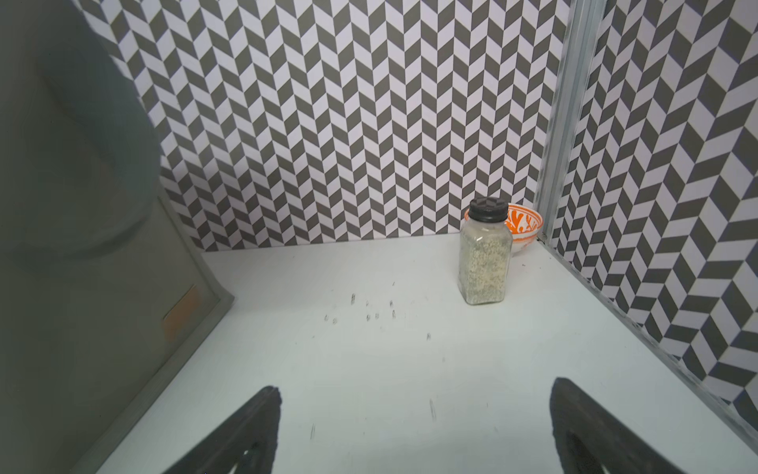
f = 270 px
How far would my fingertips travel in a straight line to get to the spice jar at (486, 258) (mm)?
239

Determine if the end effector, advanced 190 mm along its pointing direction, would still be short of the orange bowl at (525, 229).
yes

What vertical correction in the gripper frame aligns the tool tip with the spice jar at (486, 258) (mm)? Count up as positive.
-62

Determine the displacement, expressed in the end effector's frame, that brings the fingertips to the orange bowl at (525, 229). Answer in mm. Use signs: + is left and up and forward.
-219, -87, 334

